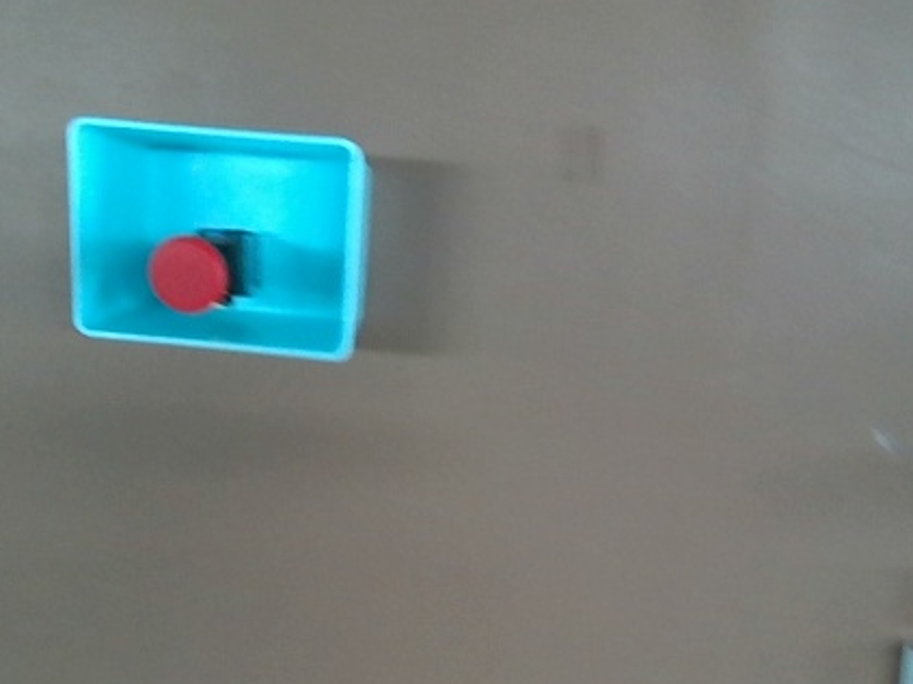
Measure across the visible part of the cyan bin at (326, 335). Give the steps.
True span ≈ 15.3 cm
Opposite edges: (70, 227), (367, 252)
Span in pixels = sqrt((367 - 70)^2 + (252 - 227)^2) = 298 px
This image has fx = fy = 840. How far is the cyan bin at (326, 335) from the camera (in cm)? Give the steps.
Distance from the camera = focal length * true span / span in pixels = 840 * 15.3 / 298 = 43.1 cm
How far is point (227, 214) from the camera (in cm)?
48.6
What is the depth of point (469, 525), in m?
0.52
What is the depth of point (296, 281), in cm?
49.5
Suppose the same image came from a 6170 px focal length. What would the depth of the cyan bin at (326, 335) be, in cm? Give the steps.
Distance from the camera = focal length * true span / span in pixels = 6170 * 15.3 / 298 = 316.8 cm
